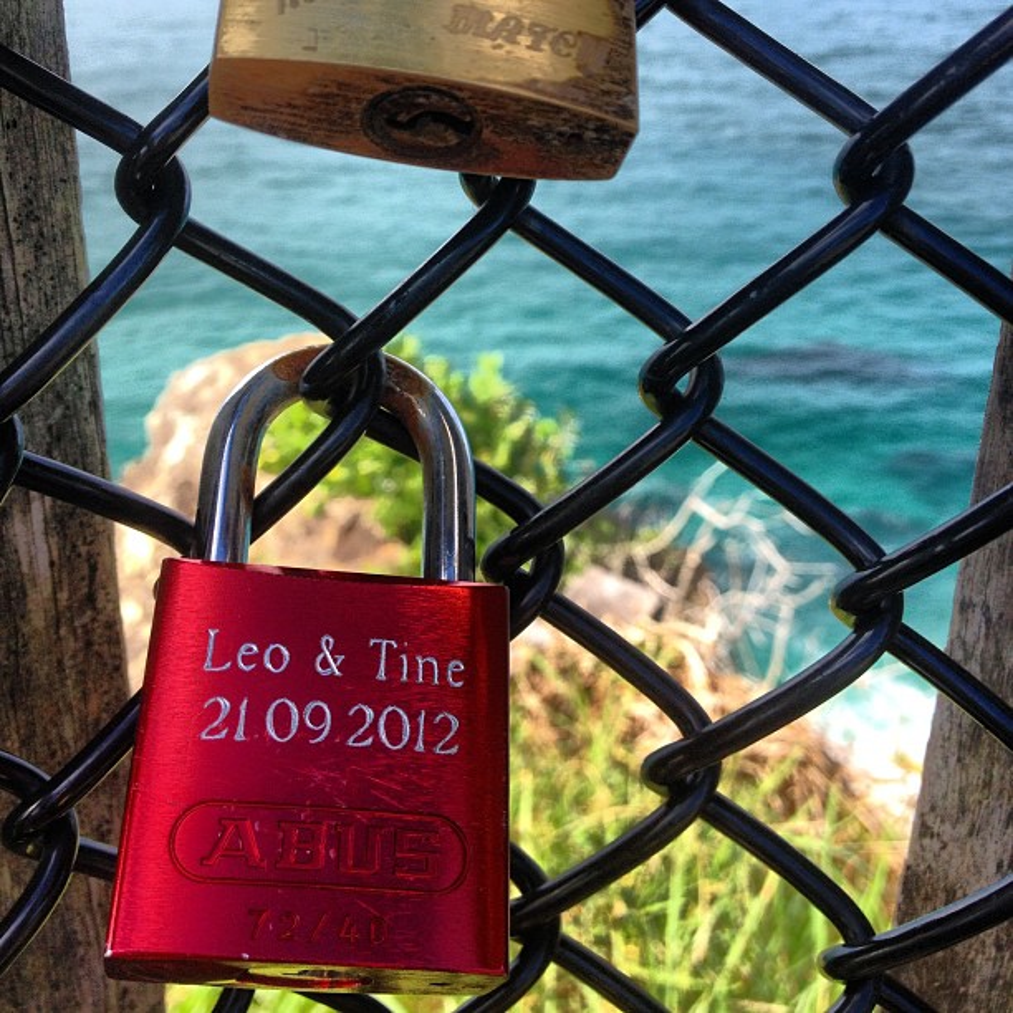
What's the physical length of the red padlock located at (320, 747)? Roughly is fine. Maybe 7 centimetres.
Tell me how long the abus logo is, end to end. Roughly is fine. It comes to about 3 centimetres.
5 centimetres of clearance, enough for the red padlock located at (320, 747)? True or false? True.
